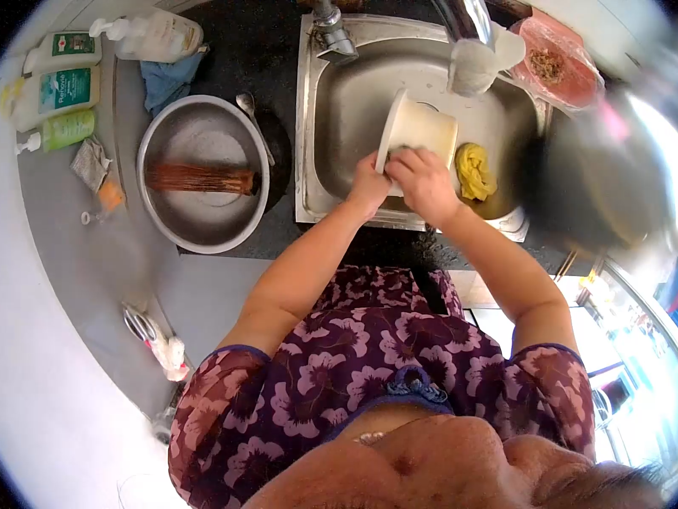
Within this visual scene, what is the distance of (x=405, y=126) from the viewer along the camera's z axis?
1.213 feet

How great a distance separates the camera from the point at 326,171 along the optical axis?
579 mm

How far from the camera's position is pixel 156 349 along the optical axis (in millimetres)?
539

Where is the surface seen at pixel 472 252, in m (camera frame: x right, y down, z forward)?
(0.184, -0.003, 0.329)

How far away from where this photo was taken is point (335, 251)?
39.4 centimetres

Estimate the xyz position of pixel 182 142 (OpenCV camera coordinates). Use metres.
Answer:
(-0.340, -0.244, 0.455)

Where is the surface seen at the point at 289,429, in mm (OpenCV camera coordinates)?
(-40, 137, 170)

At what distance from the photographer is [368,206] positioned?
1.291 ft

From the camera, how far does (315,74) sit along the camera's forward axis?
14.97 inches

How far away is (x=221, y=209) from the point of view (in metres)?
0.485

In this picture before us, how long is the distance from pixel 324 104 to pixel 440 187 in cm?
35.2

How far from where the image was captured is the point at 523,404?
0.464ft

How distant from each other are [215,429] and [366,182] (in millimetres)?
360

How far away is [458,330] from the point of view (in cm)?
24.7
